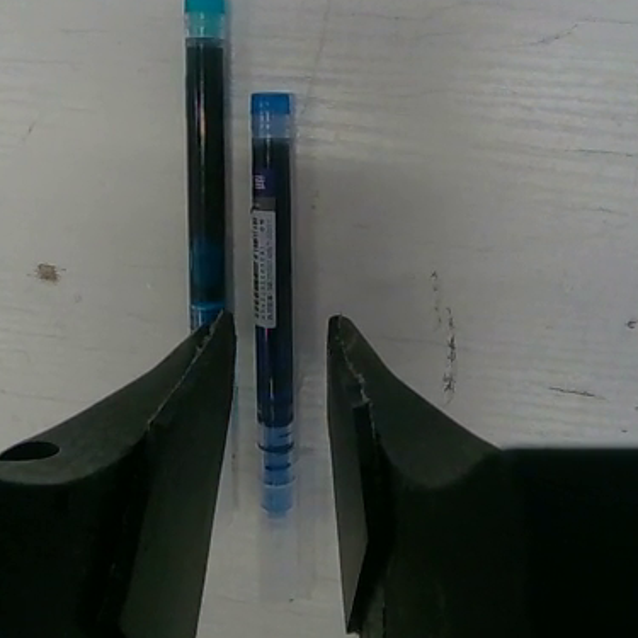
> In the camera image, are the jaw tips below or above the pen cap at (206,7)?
below
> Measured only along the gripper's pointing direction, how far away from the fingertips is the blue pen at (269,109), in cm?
4.9
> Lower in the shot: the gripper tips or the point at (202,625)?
the point at (202,625)
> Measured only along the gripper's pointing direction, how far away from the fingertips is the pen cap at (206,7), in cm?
6.4
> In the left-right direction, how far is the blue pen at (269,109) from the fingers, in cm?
left: 0.3
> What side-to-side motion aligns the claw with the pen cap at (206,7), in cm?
left: 1.8
